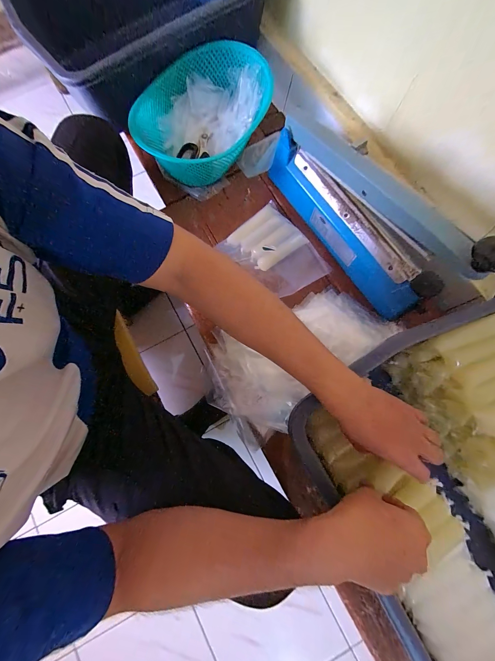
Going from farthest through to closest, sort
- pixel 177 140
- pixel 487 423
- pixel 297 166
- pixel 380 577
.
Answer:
pixel 177 140
pixel 297 166
pixel 487 423
pixel 380 577

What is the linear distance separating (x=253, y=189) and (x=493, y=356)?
0.507m

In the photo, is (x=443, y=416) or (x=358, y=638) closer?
(x=443, y=416)

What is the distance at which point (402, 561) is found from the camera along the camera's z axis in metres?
0.242

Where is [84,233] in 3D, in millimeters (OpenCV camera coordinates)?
(-153, -91, 227)

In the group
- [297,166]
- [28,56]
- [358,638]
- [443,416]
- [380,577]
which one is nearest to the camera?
[380,577]

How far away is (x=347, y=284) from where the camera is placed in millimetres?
515

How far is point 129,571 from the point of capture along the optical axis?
240 mm

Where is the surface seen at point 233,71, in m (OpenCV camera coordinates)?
(-0.035, -0.543, 0.546)

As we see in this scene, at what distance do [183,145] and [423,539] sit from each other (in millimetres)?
750

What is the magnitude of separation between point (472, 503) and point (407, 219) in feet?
1.463

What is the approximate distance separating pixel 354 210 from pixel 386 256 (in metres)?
0.096

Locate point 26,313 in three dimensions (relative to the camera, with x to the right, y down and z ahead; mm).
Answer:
(-208, -16, 223)

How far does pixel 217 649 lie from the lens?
608 mm

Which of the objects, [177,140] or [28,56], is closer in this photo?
[177,140]

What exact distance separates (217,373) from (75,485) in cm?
28.2

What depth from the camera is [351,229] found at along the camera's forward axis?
466 millimetres

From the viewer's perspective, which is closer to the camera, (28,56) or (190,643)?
(190,643)

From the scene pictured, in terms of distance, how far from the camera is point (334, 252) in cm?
51.6

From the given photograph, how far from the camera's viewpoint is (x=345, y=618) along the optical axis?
639mm

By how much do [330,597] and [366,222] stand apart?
0.878 metres

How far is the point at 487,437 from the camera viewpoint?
349mm

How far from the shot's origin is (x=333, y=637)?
625mm
